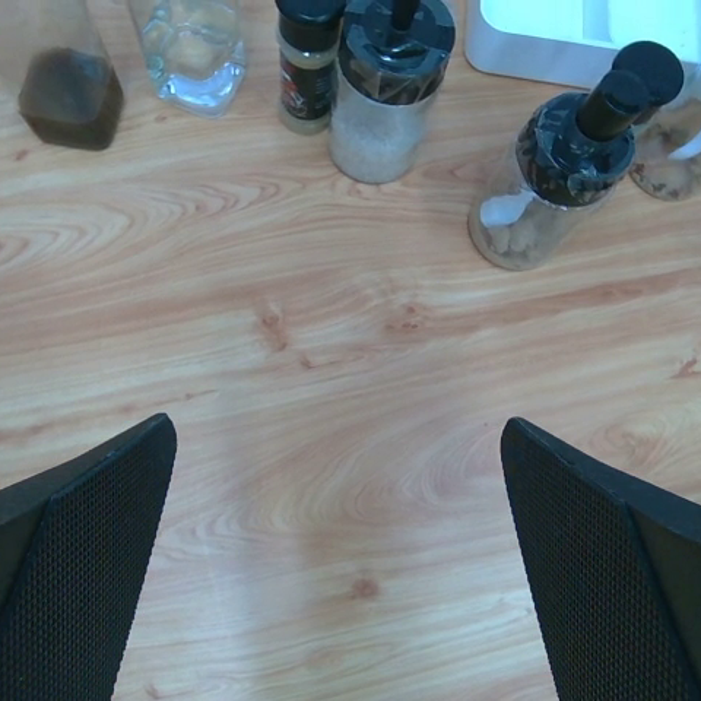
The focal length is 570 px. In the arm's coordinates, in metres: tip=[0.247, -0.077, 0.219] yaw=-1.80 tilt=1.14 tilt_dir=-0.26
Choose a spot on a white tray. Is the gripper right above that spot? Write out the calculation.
White tray: at (562, 43)
Going straight down, the gripper lands at: (317, 479)
Offset right in the picture ≈ 0.164 m
Offset up in the picture ≈ 0.294 m
Picture right, in the arm's axes = (cos(yaw), sin(yaw)) = (cos(-1.80), sin(-1.80)) = (-0.227, -0.974)
Picture up, in the arm's axes = (-sin(yaw), cos(yaw)) = (0.974, -0.227)
Move = offset right × picture right + offset up × picture up = 0.164 × (-0.227, -0.974) + 0.294 × (0.974, -0.227) = (0.249, -0.226) m
Target = tip + move = (0.247, -0.077) + (0.249, -0.226) = (0.496, -0.303) m
Length of the move = √(0.249² + (-0.226)²) = 0.336 m
Lined up (within 0.02 m)? 0.336 ≥ 0.02, so no
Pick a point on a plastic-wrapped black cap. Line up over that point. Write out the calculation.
Plastic-wrapped black cap: at (310, 22)
Going straight down, the gripper lands at: (317, 479)
Offset right in the picture ≈ -0.011 m
Offset up in the picture ≈ 0.236 m
Picture right, in the arm's axes = (cos(yaw), sin(yaw)) = (cos(-1.80), sin(-1.80)) = (-0.227, -0.974)
Picture up, in the arm's axes = (-sin(yaw), cos(yaw)) = (0.974, -0.227)
Move = offset right × picture right + offset up × picture up = -0.011 × (-0.227, -0.974) + 0.236 × (0.974, -0.227) = (0.232, -0.043) m
Target = tip + move = (0.247, -0.077) + (0.232, -0.043) = (0.479, -0.120) m
Length of the move = √(0.232² + (-0.043)²) = 0.236 m
Lined up to begin with (within 0.02 m)? 0.236 ≥ 0.02, so no
